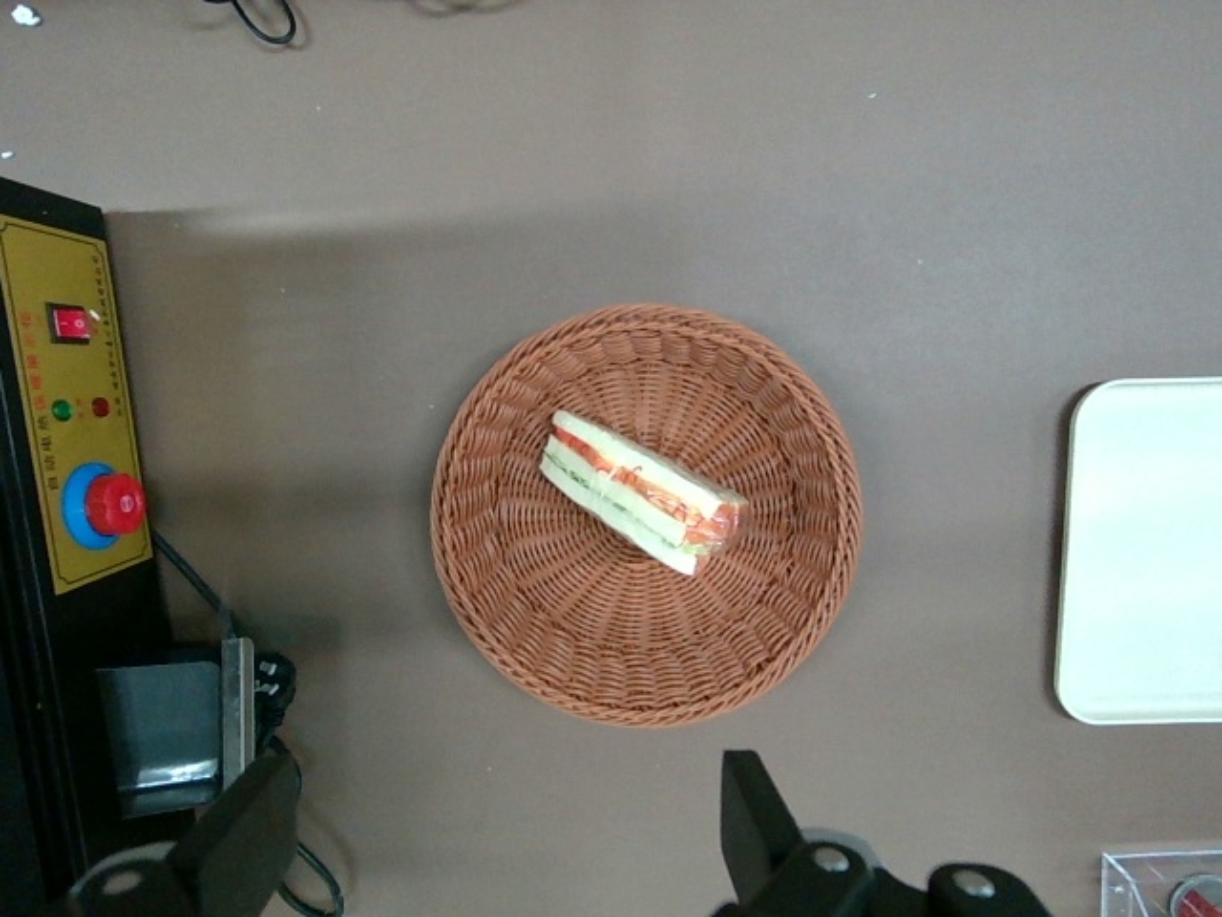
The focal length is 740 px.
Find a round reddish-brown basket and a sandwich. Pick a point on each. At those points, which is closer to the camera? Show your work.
Round reddish-brown basket: at (573, 633), depth ≈ 55.9 cm
Sandwich: at (640, 490), depth ≈ 45.2 cm
Depths: 45.2 < 55.9
Closer to the camera: sandwich
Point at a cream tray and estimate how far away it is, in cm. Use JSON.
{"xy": [1144, 553], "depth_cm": 55.8}
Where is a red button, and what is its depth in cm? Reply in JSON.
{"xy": [117, 505], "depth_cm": 50.1}
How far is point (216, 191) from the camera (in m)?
0.533
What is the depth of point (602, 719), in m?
0.528
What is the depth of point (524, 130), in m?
0.525
